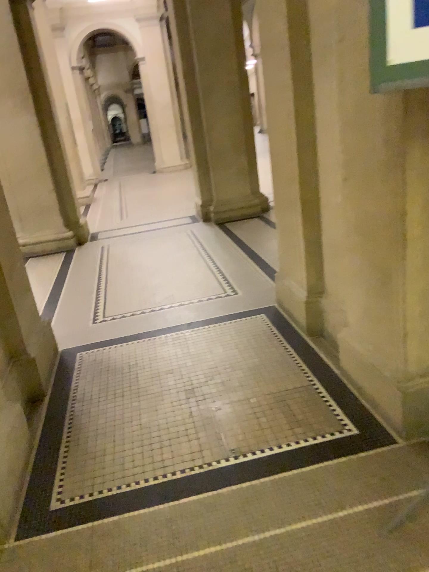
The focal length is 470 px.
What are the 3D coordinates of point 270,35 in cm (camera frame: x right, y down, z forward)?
(33, -142, 276)

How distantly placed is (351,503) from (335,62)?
72.8 inches

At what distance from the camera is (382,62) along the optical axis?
128 cm

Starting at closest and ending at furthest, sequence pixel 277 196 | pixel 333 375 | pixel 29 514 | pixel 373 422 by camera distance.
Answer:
pixel 29 514, pixel 373 422, pixel 333 375, pixel 277 196

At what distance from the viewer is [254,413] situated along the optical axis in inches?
92.8

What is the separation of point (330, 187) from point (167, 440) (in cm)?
154

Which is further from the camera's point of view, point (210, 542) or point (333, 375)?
point (333, 375)

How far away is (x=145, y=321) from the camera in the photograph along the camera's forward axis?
143 inches

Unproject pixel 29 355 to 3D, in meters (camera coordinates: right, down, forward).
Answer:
(-1.08, 0.44, 2.78)

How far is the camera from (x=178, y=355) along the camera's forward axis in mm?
3057

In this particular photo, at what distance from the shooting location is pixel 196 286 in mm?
4238

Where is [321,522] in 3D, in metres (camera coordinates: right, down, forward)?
(0.39, 0.87, 1.69)

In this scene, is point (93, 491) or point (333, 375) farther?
point (333, 375)

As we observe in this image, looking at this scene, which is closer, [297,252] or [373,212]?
[373,212]

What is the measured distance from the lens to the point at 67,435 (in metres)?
2.39

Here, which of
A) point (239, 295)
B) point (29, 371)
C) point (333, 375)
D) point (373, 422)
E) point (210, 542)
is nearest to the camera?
point (210, 542)

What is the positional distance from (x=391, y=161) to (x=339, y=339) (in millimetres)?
1170

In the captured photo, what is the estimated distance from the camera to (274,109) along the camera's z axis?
2830mm

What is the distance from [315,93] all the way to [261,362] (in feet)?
5.04

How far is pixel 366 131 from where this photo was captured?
1.89m

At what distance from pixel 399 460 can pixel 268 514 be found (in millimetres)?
592

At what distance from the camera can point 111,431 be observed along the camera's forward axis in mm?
2371

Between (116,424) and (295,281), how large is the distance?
59.2 inches
